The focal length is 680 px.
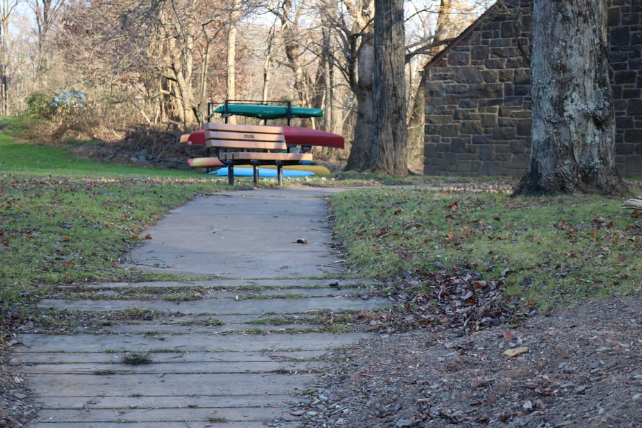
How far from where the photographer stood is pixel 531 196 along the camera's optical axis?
28.1 feet

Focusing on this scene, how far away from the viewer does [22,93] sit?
3256 centimetres

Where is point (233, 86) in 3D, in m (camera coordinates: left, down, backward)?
(3.70, -5.39, -28.50)

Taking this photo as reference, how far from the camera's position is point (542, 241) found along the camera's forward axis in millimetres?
6441

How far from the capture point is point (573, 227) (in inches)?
269

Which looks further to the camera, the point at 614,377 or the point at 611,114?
the point at 611,114

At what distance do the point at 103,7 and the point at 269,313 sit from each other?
2434cm

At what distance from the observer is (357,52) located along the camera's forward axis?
19.3 m

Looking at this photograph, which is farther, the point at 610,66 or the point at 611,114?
the point at 610,66

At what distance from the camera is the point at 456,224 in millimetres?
7859

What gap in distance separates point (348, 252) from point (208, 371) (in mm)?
3186

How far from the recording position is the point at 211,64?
33250 millimetres

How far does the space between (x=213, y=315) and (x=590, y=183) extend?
5206 mm

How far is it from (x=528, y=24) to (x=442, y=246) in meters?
13.2

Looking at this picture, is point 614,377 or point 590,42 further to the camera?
point 590,42

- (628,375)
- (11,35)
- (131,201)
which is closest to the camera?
(628,375)

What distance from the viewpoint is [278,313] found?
18.3 ft

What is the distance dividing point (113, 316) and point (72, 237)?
2.53 metres

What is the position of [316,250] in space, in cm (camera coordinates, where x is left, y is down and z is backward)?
(5, 42, -778)

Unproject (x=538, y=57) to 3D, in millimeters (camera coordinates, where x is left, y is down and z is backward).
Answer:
(-2735, -1966, -8477)

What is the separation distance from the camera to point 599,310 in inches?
185

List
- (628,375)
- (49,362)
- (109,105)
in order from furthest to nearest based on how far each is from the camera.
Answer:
(109,105)
(49,362)
(628,375)

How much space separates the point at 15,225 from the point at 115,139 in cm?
1915
